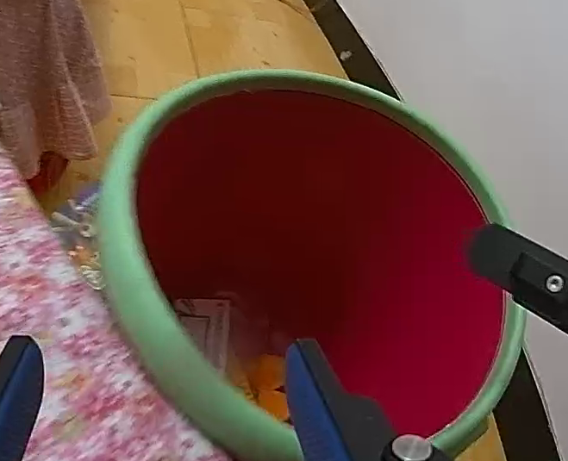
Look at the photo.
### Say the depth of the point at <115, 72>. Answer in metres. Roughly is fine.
1.21 m.

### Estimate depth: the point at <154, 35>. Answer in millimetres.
1370 mm.

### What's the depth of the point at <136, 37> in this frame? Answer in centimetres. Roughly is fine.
134 cm.

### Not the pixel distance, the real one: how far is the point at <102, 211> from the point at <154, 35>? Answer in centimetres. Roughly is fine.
130 cm.

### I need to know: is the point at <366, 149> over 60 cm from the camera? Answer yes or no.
No.

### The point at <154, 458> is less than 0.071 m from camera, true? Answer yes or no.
No.

